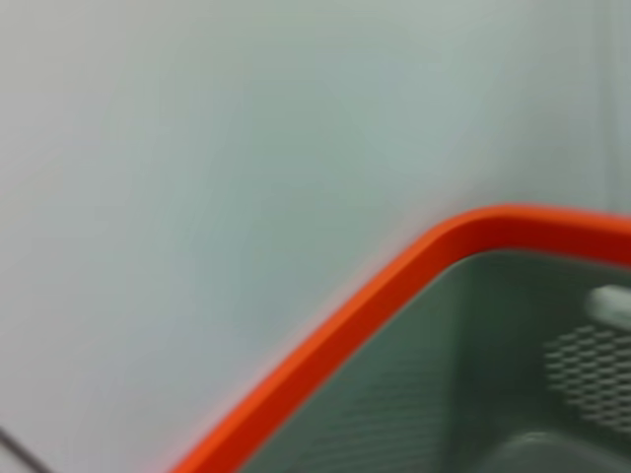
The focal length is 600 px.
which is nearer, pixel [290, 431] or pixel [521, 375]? pixel [290, 431]
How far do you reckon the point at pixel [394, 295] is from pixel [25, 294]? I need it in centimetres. around 17.6 cm
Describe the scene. A gray container with a bright orange-red rim fills the lower right of the view, with a patterned area visible inside it. Behind it is a plain, pale gray surface, and a thin dark object pokes in at the lower left corner.
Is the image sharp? No, it's quite blurry.
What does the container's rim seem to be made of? The rim looks like it is made of plastic.
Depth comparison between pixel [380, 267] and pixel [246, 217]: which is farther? pixel [380, 267]
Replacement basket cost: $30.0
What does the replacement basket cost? The replacement basket costs $30.0.
